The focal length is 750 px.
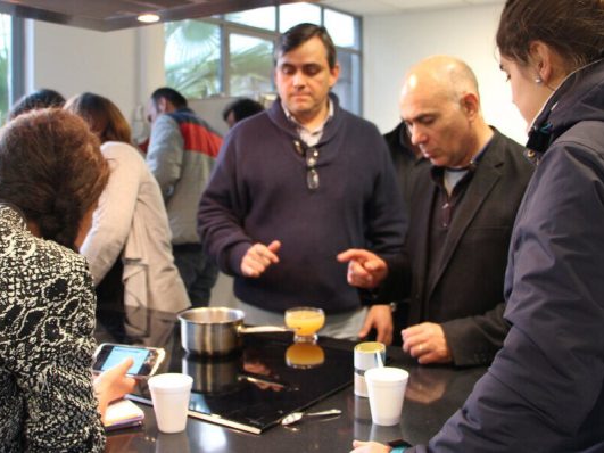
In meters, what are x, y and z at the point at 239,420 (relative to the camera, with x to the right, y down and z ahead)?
(-0.11, 0.34, 1.33)

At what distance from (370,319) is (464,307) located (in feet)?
1.10

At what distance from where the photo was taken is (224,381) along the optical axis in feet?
5.08

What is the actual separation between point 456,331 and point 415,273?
1.15 ft

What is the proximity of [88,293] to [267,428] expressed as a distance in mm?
410

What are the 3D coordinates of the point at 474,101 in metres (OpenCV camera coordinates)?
(0.43, -0.31, 1.88)

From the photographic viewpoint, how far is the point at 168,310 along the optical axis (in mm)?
2719

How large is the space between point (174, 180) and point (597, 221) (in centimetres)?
311

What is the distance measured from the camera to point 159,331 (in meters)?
1.98

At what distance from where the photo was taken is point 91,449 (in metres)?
1.12

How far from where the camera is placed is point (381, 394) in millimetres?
1312

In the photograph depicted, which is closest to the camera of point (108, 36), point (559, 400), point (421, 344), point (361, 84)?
point (559, 400)

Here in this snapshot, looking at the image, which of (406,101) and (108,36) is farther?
(108,36)

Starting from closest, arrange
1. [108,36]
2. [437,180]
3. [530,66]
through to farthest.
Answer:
1. [530,66]
2. [437,180]
3. [108,36]

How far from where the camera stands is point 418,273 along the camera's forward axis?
1950mm

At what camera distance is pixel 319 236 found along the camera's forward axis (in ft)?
7.71

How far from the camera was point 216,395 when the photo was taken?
1.46 metres

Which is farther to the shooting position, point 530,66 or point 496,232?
point 496,232

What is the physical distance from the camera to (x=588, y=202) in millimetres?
933

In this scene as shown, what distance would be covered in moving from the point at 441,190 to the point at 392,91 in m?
7.66

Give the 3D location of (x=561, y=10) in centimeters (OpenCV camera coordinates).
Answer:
(36, -30, 106)

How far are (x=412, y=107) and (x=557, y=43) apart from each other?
2.63ft

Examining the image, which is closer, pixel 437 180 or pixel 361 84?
pixel 437 180
